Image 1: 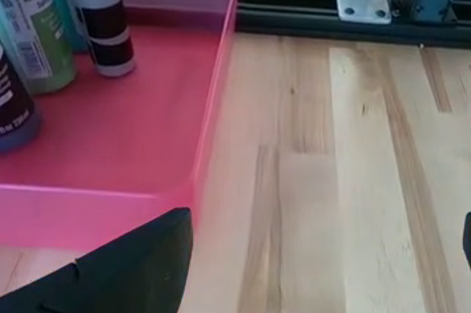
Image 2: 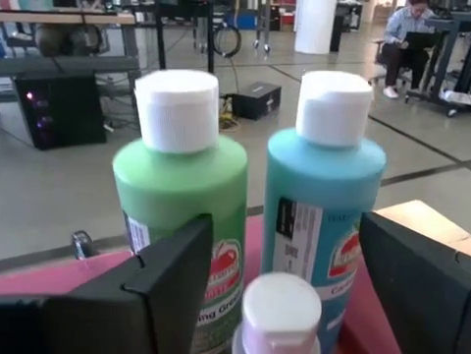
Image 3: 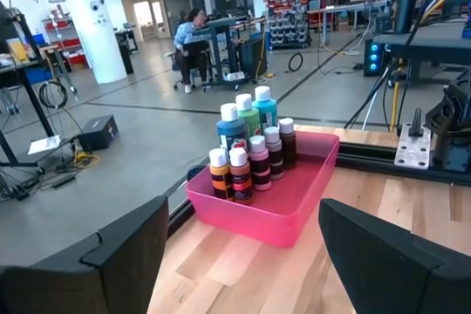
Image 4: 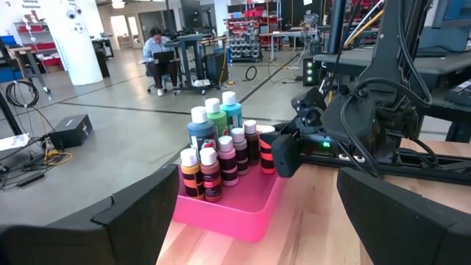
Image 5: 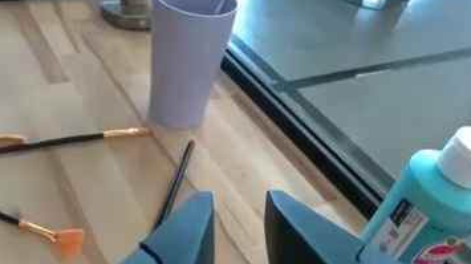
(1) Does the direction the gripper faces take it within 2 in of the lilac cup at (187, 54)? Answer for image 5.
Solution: yes
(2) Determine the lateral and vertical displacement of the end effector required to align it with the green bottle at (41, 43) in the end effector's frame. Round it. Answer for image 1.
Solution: left 7 in and up 1 in
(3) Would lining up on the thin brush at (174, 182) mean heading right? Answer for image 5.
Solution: no
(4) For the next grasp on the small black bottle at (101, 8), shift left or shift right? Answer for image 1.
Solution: left
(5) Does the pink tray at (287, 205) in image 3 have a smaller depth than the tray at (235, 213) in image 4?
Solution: no
